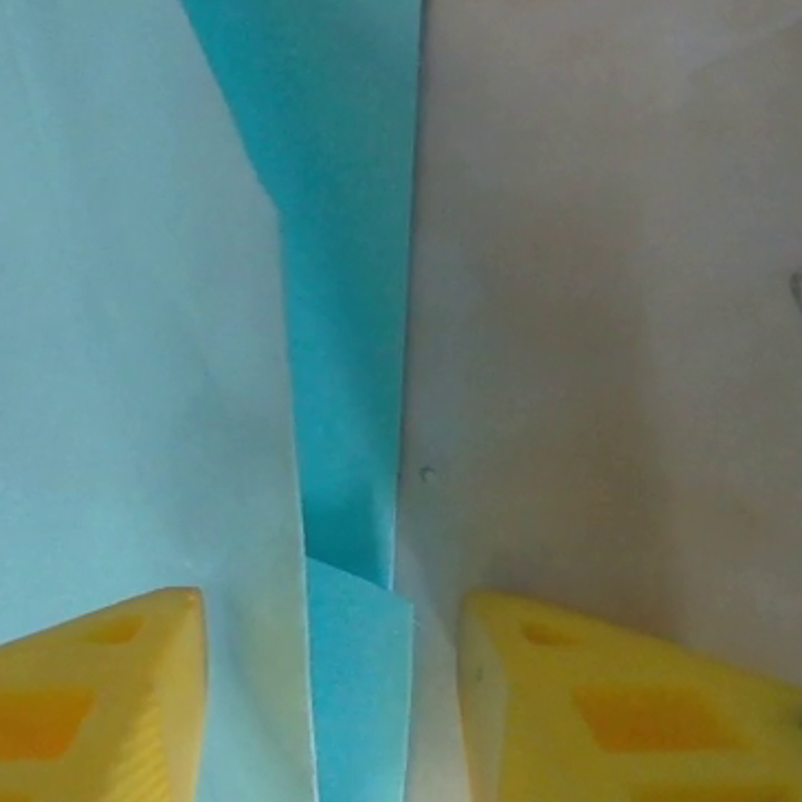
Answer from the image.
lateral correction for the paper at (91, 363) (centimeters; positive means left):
3.4
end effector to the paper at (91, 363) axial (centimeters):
3.8
